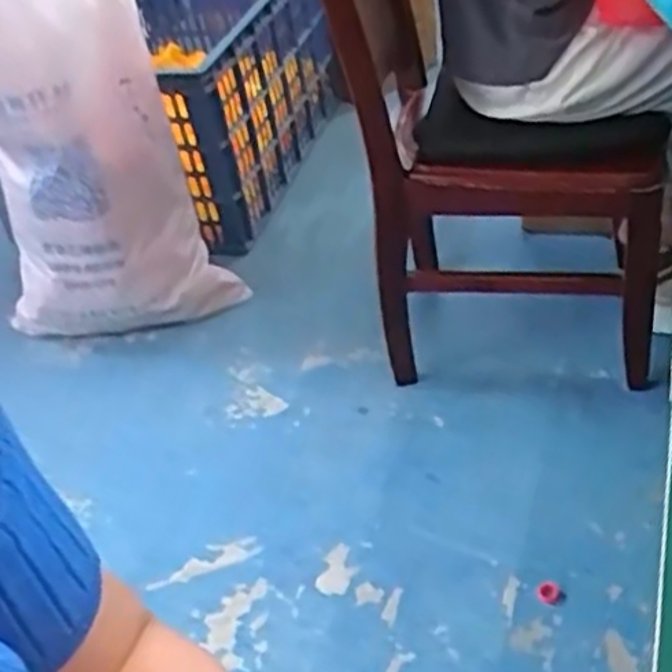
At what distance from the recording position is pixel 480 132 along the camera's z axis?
1.39 metres

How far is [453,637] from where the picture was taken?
1.21 meters

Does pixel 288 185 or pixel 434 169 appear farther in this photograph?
pixel 288 185

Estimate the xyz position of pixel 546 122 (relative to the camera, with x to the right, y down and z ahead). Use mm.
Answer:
(322, -325, 1322)

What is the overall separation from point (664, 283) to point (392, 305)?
53.4cm

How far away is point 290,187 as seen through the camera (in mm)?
2368

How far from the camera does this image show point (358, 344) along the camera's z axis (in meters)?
1.78

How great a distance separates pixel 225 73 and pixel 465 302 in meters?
0.76

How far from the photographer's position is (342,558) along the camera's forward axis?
1.34 metres

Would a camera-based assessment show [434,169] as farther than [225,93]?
No

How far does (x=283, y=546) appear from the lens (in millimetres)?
1385

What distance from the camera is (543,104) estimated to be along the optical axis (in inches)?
50.91

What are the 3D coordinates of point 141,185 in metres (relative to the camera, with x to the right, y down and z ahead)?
(-0.342, -0.269, 1.657)

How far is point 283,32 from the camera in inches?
90.28

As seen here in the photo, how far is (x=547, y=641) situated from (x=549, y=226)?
39.57 inches

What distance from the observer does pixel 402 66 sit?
1.57 meters

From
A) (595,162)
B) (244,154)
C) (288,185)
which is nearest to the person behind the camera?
(595,162)

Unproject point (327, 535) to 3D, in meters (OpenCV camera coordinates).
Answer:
(-0.011, 0.312, 1.381)

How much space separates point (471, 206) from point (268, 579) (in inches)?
25.70

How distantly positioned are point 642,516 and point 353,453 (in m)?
0.50

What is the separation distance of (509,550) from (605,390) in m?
0.42

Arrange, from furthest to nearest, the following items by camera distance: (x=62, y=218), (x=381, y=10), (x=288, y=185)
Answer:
(x=288, y=185)
(x=62, y=218)
(x=381, y=10)

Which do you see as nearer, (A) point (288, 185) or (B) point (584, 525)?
(B) point (584, 525)
